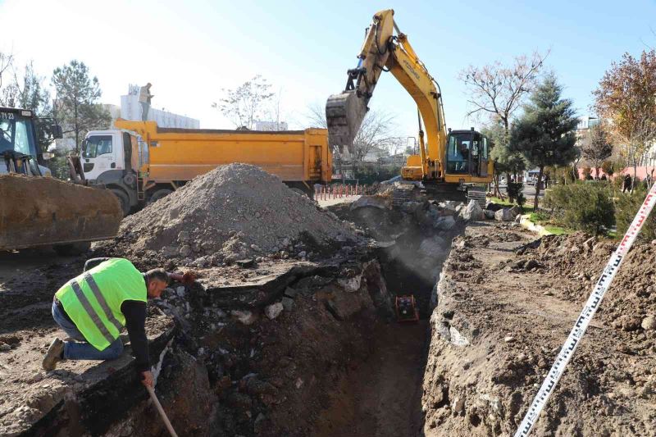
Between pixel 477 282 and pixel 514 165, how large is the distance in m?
18.5

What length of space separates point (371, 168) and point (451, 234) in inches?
963

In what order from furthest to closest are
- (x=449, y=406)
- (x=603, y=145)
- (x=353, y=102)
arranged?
1. (x=603, y=145)
2. (x=353, y=102)
3. (x=449, y=406)

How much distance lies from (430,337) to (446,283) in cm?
79

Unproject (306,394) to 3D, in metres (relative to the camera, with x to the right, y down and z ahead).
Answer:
(-0.23, 1.90, 5.19)

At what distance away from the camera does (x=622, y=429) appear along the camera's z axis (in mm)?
2830

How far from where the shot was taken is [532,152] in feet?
57.7

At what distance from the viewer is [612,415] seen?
2.95m

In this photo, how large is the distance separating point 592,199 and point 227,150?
10523 millimetres

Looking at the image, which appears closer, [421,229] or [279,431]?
[279,431]

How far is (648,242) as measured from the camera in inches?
245

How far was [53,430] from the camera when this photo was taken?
10.2 feet

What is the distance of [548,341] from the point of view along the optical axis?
3902 millimetres

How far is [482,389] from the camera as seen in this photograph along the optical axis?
375cm

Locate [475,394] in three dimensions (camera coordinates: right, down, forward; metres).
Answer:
(1.18, 1.41, 3.85)

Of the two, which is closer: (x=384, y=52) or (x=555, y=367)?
(x=555, y=367)

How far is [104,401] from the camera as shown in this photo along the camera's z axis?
11.4 ft

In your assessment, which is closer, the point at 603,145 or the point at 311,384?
the point at 311,384

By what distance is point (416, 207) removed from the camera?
13859mm

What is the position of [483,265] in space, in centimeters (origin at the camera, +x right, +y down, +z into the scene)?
(233, 70, 722)

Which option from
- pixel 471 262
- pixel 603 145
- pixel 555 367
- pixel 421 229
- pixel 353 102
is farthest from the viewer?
pixel 603 145

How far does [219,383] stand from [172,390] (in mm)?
677

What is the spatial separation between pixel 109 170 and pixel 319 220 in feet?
26.8
